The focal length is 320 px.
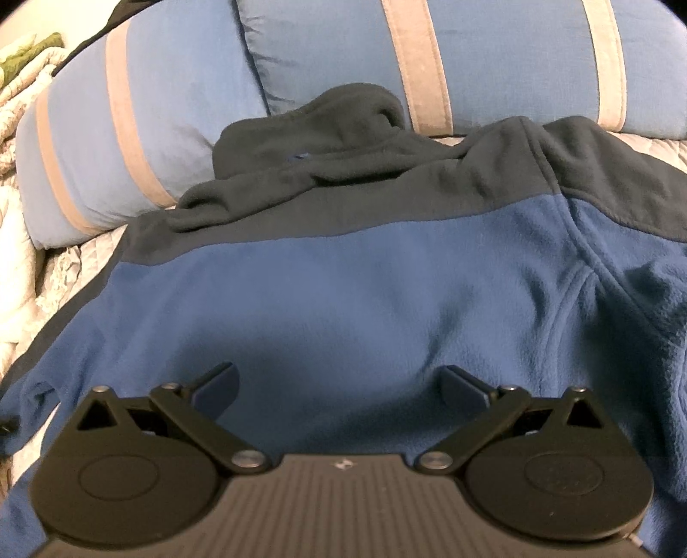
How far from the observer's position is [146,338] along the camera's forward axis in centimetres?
22.1

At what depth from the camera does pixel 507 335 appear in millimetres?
158

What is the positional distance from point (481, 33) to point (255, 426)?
1.214 feet

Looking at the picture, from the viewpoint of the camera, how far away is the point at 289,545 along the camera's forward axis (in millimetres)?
35

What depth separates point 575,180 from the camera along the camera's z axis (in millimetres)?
176

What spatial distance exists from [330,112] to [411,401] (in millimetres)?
247

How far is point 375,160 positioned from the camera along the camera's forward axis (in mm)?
256

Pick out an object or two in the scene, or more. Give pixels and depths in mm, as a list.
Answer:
- blue fleece jacket [343,292]: 210 mm

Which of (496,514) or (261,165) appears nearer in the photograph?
(496,514)

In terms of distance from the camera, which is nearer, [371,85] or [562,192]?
[562,192]

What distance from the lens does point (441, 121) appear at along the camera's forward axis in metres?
0.284

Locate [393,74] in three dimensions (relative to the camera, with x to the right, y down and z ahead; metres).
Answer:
(0.049, -0.210, 0.257)

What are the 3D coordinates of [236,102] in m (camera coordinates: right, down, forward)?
(-0.124, -0.219, 0.310)

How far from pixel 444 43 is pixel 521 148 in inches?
5.25

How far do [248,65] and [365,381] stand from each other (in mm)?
362

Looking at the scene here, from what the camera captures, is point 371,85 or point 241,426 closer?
point 241,426

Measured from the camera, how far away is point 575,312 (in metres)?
0.148

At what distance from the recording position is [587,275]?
151 millimetres
